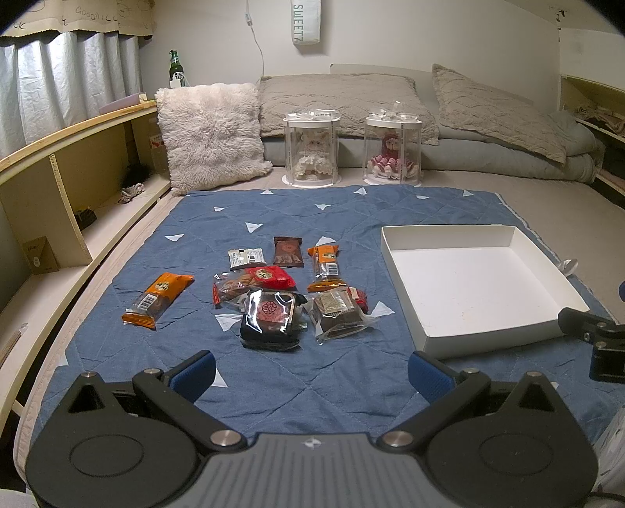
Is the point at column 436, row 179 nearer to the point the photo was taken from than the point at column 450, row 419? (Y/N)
N
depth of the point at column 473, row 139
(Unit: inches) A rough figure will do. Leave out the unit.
38
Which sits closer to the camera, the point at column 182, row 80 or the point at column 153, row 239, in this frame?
point at column 153, row 239
